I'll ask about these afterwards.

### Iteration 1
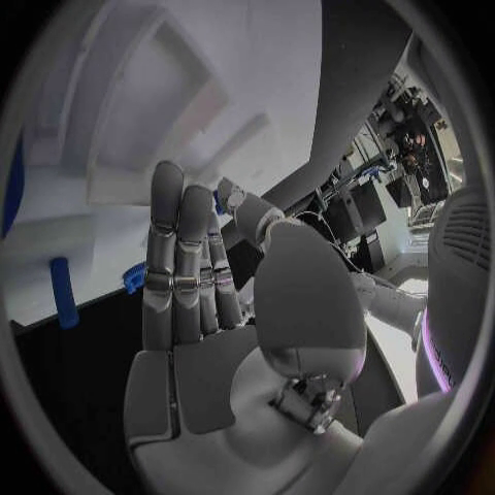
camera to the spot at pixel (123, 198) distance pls 7.5 cm.
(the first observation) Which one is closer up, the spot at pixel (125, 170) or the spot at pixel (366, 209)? The spot at pixel (125, 170).

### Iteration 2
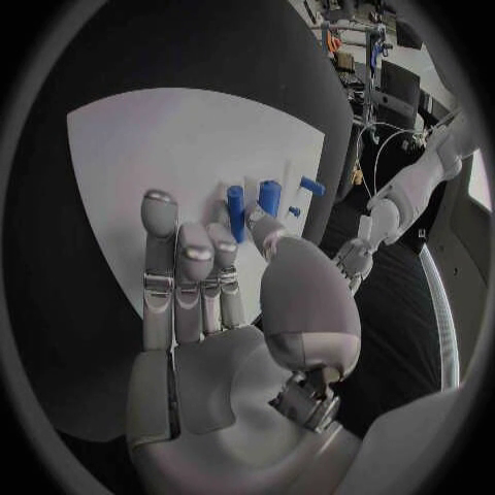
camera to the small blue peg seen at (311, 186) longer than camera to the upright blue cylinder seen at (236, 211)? Yep.
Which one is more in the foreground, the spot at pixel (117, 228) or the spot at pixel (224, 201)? The spot at pixel (117, 228).
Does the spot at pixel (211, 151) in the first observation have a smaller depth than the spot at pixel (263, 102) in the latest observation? Yep.
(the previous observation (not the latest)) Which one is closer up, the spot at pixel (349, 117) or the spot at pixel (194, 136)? The spot at pixel (194, 136).
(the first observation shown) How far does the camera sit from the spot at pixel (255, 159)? 12.7 cm.
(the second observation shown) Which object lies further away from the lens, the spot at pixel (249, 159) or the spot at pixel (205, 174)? The spot at pixel (249, 159).
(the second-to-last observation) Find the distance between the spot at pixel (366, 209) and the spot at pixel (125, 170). 129.0 cm.
